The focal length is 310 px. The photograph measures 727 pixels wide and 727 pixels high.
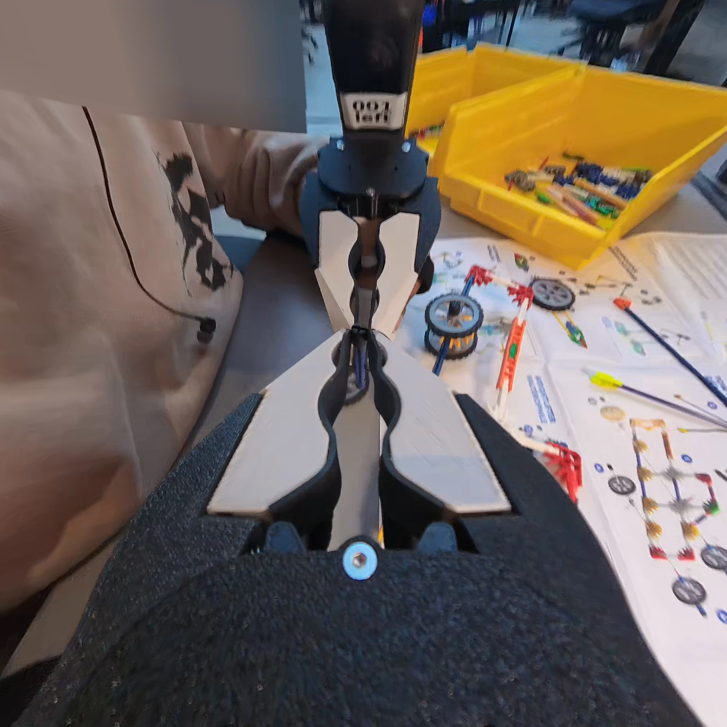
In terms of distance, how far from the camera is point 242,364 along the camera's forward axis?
0.914ft

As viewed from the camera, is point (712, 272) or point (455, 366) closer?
point (455, 366)

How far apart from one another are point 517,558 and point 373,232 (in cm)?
20.8

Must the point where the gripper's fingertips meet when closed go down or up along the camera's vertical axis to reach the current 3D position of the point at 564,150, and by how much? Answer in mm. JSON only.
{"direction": "up", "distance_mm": 335}

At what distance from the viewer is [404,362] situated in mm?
110

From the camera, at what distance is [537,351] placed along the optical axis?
27.5cm

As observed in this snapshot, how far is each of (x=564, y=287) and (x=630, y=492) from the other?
0.199 metres

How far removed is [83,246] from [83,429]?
106 millimetres

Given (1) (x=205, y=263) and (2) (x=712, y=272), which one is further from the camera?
(2) (x=712, y=272)

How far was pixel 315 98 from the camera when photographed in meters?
2.943

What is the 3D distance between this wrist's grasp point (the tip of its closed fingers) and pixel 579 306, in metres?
0.268

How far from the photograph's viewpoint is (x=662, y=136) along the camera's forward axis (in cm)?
41.3

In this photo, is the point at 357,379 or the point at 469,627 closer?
the point at 469,627

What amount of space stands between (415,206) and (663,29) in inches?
185.59

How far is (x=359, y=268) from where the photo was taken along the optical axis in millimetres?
229

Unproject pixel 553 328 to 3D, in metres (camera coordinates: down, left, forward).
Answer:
(-0.034, -0.180, 0.290)

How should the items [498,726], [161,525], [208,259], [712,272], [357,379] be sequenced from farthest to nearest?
[712,272] → [208,259] → [357,379] → [161,525] → [498,726]

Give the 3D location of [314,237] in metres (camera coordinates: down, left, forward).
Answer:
(-0.079, 0.031, 0.191)

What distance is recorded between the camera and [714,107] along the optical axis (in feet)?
1.208

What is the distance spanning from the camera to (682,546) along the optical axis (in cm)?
18.6

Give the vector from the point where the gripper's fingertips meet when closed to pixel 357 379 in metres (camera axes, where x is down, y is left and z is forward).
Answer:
(0.023, 0.003, 0.012)

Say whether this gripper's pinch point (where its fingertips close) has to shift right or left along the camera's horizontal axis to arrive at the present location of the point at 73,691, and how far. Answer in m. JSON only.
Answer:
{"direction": "left", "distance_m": 0.039}

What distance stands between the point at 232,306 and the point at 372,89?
8.32 inches

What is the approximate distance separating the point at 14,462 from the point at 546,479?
229 millimetres

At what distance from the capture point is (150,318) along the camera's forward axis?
22.0 centimetres

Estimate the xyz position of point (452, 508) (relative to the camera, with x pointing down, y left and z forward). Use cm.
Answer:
(3.0, -1.9, 6.4)

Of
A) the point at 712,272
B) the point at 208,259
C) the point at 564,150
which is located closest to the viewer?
the point at 208,259
